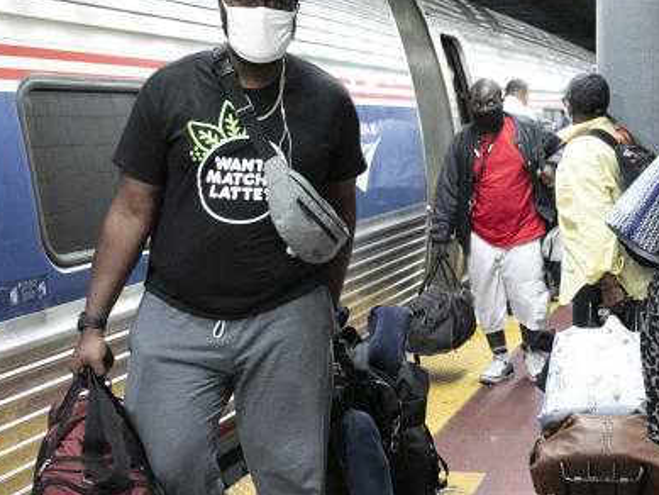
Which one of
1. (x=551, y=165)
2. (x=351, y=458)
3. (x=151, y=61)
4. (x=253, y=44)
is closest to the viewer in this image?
(x=253, y=44)

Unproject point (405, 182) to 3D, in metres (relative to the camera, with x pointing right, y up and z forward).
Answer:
(0.56, 0.47, 7.66)

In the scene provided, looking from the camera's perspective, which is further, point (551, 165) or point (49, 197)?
point (551, 165)

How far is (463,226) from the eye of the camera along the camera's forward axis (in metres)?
6.29

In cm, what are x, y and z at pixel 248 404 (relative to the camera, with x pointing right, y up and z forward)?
(-23, -45, 306)

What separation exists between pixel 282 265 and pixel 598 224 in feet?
5.31

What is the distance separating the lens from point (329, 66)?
6493mm

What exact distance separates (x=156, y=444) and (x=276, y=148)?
89cm

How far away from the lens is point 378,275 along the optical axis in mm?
6986

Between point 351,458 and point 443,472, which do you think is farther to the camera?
point 443,472

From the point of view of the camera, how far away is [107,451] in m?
2.89

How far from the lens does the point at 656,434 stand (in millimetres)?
3076

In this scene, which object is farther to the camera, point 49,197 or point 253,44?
point 49,197

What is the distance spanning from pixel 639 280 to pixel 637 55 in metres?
1.40

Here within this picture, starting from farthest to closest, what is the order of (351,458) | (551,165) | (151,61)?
(551,165)
(151,61)
(351,458)

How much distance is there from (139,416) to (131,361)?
0.16 metres

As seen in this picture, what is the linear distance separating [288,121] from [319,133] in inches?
3.6

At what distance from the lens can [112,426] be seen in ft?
9.48

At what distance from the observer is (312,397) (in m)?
3.07

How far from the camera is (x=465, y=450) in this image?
16.9 ft

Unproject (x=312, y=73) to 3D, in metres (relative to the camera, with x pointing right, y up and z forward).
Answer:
(-0.04, 0.50, 3.12)

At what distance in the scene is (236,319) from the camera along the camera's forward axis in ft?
9.82

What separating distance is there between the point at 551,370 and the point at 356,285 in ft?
9.29
